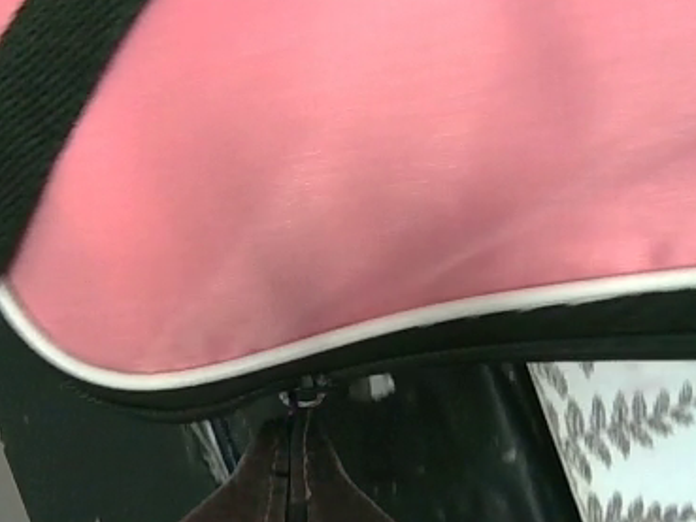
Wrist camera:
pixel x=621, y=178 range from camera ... 110 millimetres.
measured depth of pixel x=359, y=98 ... 115 millimetres.
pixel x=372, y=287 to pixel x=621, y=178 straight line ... 39 millimetres.
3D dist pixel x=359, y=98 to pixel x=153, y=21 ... 35 millimetres.
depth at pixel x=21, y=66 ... 121 millimetres.
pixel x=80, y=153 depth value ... 120 millimetres.
